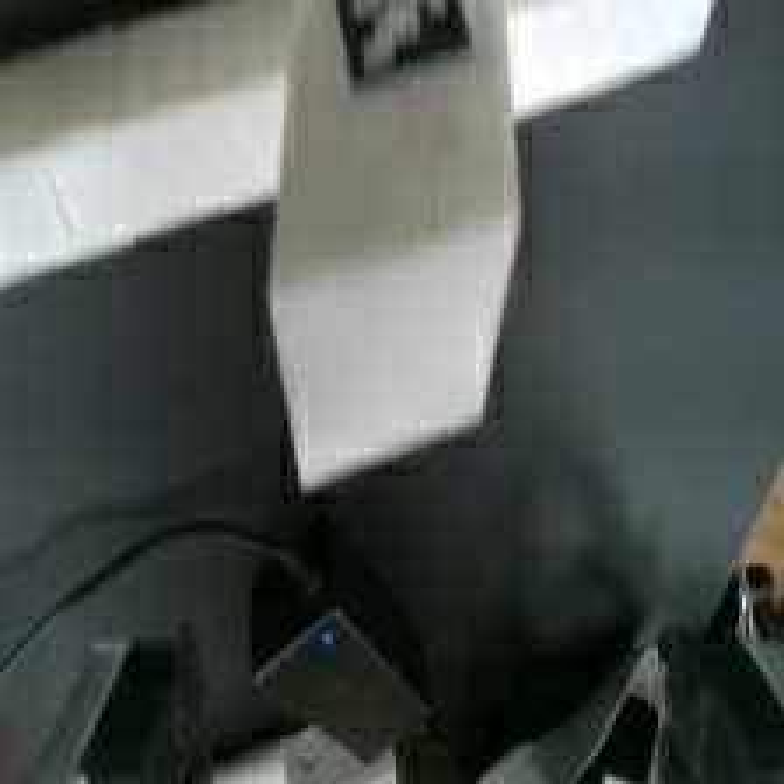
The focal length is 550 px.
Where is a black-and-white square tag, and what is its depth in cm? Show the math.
Location: (383, 40)
Edges: (344, 43), (470, 43)
Apparent size = 470 - 344 = 126 px
Actual size ≈ 2.1 cm
Depth = focal length · actual size / apparent size = 550 · 2.1 / 126 = 9.2 cm
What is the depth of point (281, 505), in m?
0.269
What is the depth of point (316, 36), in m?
0.093
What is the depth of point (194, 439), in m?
0.237
